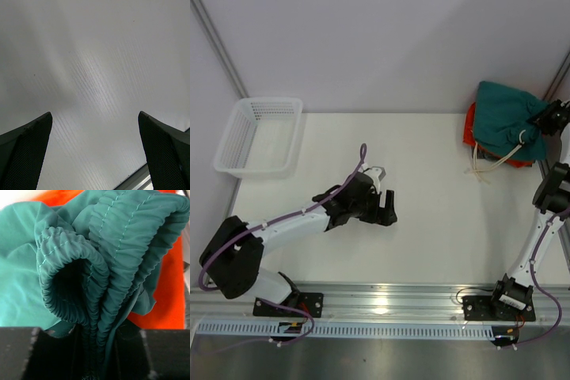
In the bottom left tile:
| depth of the point at (139, 240) | 9 cm. |
| depth of the point at (89, 310) | 10 cm. |
| depth of the point at (119, 282) | 9 cm. |
